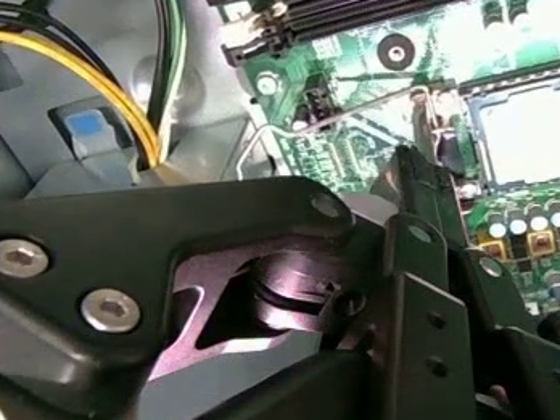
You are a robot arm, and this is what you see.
> Tell me how far into the scene the cpu at <539, 135> sits, measured from the camera. In centimeters, please.
19.9
> How far away from the viewer does the spot at pixel <338, 152> sit, in centimeters?
22.6
> I'm wondering how far the spot at pixel <544, 226> is from the cpu at <539, 135>. In centimeters, please.
3.6
> Can you tell how far the spot at pixel <298, 144> is from the camera, in centimeters?
22.7
> Is it the spot at pixel <44, 121> or the spot at pixel <544, 226> that's closer to the camera?
spot at pixel <544, 226>
> What is the distance between the camera and the spot at pixel <531, 230>, in centimeters?
22.2
> Estimate how far from the lens the spot at pixel <57, 317> is. In centimeters, please.
7.1
> In this image, is the spot at pixel <287, 55> over 10 centimeters away from the camera? Reply YES or NO.
YES
